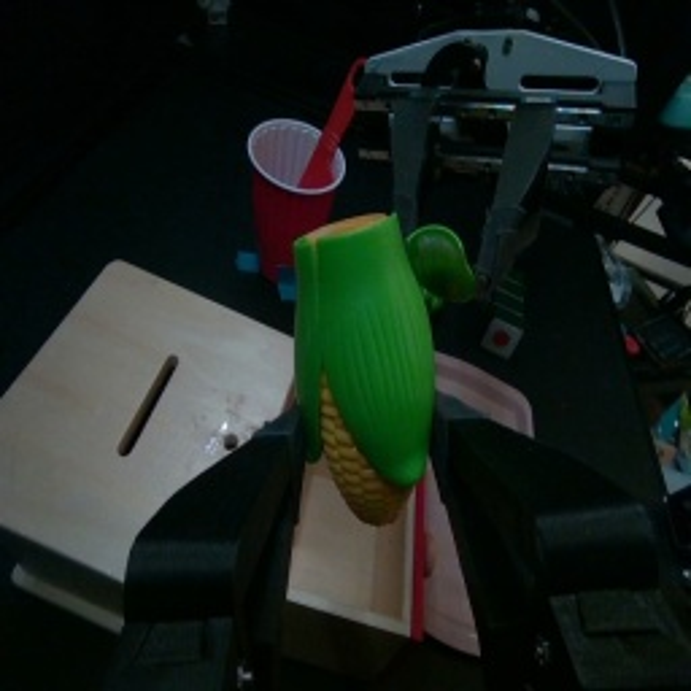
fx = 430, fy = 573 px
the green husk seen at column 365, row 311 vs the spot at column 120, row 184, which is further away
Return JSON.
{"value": "spot at column 120, row 184"}
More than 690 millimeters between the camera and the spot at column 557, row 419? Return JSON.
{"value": false}
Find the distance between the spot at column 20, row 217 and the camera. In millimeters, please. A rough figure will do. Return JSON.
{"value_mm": 420}
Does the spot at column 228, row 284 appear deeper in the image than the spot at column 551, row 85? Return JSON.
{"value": true}
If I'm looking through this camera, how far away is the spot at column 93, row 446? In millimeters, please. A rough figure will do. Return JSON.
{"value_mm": 223}
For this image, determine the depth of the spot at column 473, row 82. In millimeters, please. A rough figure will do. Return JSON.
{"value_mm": 215}
